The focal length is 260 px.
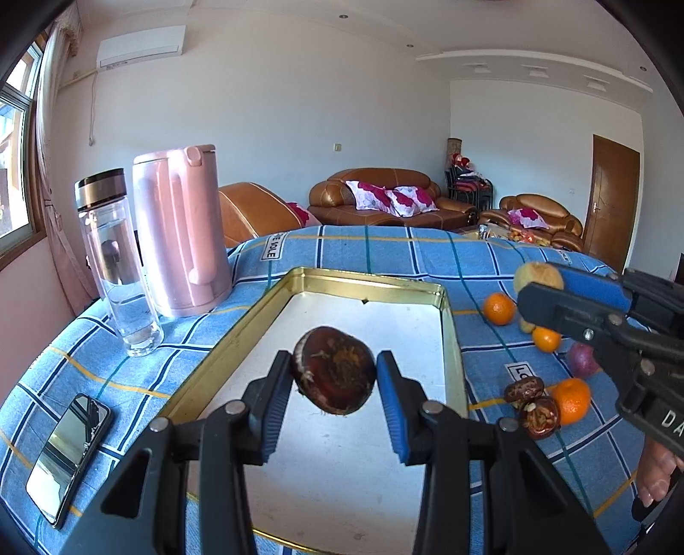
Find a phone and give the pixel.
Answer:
(69, 457)

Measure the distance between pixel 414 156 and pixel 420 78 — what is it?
1371 millimetres

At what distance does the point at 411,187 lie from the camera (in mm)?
2919

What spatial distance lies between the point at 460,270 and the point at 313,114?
2667mm

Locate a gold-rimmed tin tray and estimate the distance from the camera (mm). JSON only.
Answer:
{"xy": [452, 341], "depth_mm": 220}

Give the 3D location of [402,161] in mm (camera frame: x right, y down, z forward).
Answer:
(942, -1830, 3253)

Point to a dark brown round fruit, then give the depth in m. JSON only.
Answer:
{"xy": [334, 368], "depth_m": 0.108}

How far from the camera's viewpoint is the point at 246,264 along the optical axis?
0.42 metres

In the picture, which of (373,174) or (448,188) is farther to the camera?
(448,188)

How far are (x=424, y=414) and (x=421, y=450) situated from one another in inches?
0.51

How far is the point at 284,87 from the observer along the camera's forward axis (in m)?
1.97

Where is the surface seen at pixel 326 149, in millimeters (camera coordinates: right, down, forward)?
(-87, -1565, 2567)

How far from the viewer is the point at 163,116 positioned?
4.804 feet

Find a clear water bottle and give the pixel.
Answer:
(117, 265)

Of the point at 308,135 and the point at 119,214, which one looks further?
the point at 308,135

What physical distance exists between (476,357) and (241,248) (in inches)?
16.46

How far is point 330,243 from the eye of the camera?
42.4 centimetres

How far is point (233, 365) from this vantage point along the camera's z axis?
22.7 cm

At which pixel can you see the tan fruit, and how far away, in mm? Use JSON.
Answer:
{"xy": [537, 276], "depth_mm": 92}

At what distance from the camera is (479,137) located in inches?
129.58

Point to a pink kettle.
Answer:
[182, 230]

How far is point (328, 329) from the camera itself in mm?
120

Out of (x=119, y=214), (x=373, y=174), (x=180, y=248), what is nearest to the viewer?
(x=119, y=214)
